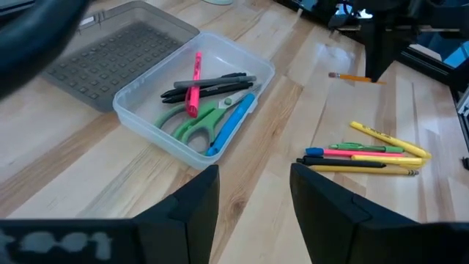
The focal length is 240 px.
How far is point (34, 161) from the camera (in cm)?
23.0
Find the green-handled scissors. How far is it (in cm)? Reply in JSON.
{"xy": [214, 109], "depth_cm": 32.2}
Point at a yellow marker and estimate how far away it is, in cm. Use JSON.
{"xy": [409, 147], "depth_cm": 38.2}
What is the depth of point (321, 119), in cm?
38.1
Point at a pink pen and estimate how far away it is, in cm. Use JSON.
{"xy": [313, 151], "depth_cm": 32.4}
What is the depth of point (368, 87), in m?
0.482
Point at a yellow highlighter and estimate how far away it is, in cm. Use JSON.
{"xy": [414, 161], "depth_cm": 36.3}
